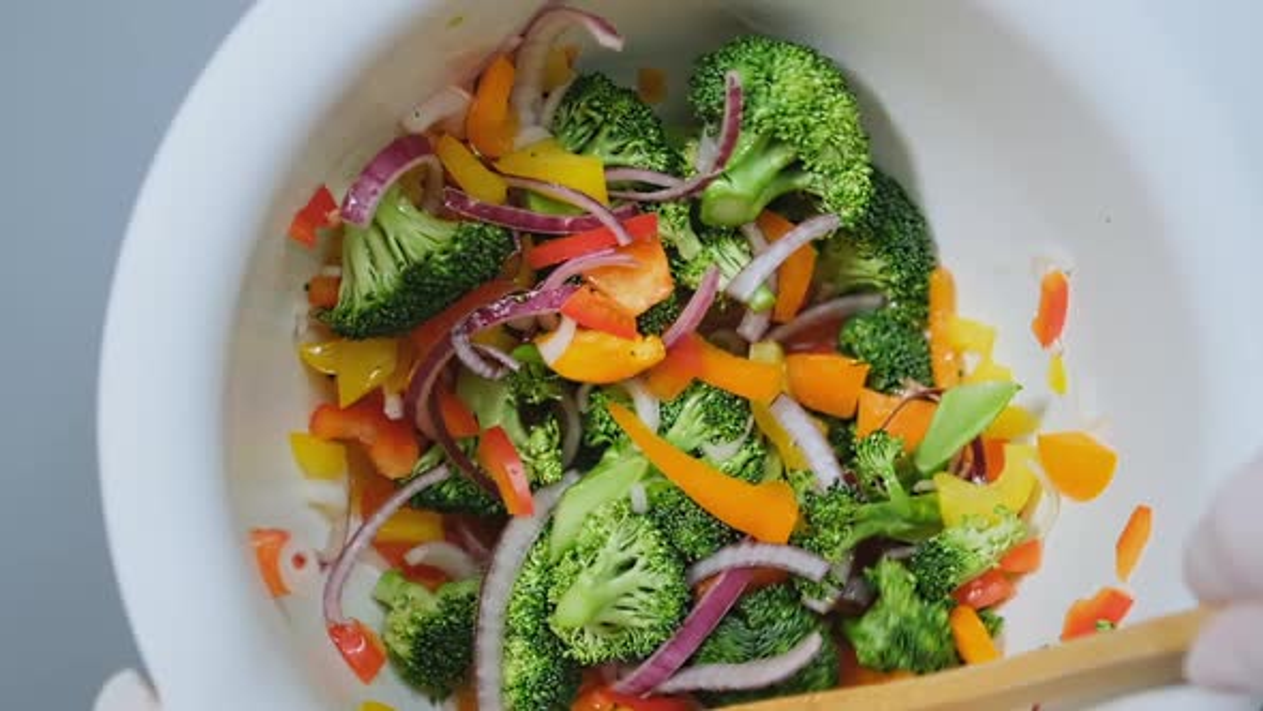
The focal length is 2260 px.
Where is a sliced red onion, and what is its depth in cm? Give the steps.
Location: (529, 217)
Opposite edges: (444, 206), (634, 215)
Apparent span = √((634 - 444)² + (215 - 206)²) = 190 px
True span ≈ 5.0 cm
Distance from the camera = focal length · true span / apparent span = 2260 · 5.0 / 190 = 59.5 cm
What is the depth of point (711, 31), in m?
0.607
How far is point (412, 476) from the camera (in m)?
0.607
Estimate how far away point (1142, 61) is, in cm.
55.8
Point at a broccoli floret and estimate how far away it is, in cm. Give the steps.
Location: (409, 268)
Opposite edges: (322, 315), (501, 228)
Apparent span = √((501 - 322)² + (315 - 228)²) = 199 px
True span ≈ 5.1 cm
Distance from the camera = focal length · true span / apparent span = 2260 · 5.1 / 199 = 57.9 cm
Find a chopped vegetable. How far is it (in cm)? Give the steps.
Location: (1077, 463)
Opposite edges: (1039, 437), (1107, 485)
Apparent span = √((1107 - 1039)² + (485 - 437)²) = 83 px
True span ≈ 2.2 cm
Distance from the camera = focal length · true span / apparent span = 2260 · 2.2 / 83 = 59.9 cm
